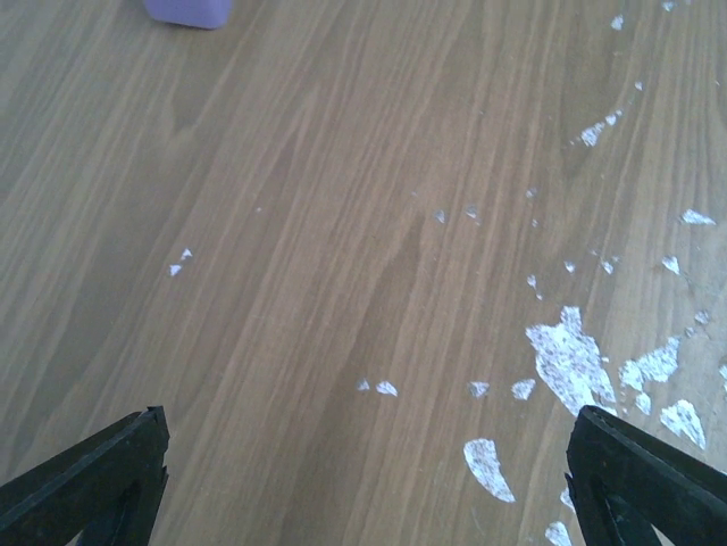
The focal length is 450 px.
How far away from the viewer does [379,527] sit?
18.3 cm

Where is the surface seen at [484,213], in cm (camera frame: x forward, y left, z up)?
(21.1, -5.8, 3.1)

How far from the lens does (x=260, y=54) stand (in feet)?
0.841

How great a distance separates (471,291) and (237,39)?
0.661 feet

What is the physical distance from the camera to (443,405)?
19.1cm

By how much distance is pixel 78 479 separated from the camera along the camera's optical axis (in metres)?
0.071

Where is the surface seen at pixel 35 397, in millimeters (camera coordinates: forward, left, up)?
(222, 164, -60)

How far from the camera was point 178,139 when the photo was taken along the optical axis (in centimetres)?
25.0

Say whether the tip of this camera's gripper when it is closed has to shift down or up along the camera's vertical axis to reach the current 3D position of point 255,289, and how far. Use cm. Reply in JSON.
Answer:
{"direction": "up", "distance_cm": 2.8}

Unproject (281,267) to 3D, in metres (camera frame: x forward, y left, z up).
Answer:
(0.220, 0.040, 0.005)

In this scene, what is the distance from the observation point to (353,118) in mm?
236

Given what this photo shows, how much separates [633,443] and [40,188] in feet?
1.001

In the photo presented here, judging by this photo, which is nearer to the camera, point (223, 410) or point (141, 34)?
point (223, 410)

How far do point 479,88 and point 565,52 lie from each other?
4.7cm

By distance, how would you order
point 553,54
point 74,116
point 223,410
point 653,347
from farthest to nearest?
point 74,116
point 553,54
point 223,410
point 653,347

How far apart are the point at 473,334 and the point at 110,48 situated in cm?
27.8

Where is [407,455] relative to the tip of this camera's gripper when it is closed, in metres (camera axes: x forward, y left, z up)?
(0.093, -0.018, -0.041)

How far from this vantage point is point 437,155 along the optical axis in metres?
0.222

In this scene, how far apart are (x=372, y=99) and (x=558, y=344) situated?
0.154 metres

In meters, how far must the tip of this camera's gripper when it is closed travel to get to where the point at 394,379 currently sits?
0.104

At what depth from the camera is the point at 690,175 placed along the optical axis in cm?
20.1

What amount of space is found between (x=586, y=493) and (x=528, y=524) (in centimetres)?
10.3

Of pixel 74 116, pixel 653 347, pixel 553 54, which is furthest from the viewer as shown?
pixel 74 116

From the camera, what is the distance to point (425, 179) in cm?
22.0

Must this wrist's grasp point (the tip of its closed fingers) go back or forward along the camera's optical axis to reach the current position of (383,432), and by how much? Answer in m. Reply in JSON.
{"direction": "forward", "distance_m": 0.097}

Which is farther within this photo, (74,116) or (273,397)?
(74,116)

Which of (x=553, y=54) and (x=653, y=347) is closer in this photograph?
(x=653, y=347)
